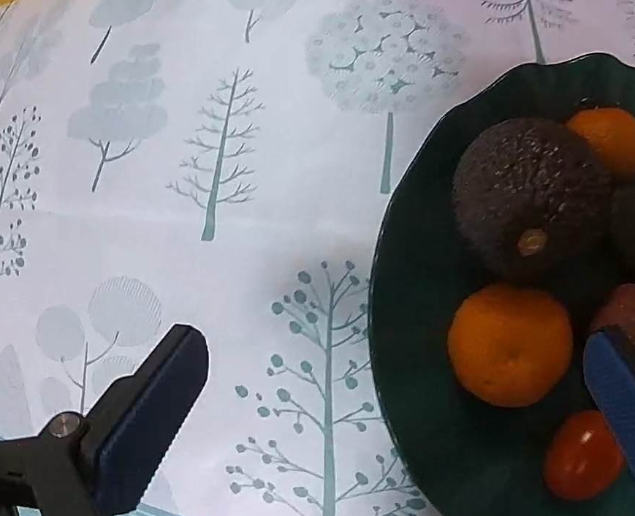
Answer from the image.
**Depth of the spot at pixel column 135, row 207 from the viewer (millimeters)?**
approximately 217 mm

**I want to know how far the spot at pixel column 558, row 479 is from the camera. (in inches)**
approximately 5.4 in

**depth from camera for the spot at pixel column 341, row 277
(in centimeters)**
approximately 19.2 cm

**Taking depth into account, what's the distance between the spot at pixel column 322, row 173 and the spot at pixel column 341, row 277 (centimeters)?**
approximately 5.0 cm

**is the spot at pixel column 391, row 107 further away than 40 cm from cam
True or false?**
false

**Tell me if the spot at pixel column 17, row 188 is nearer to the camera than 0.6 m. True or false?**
true

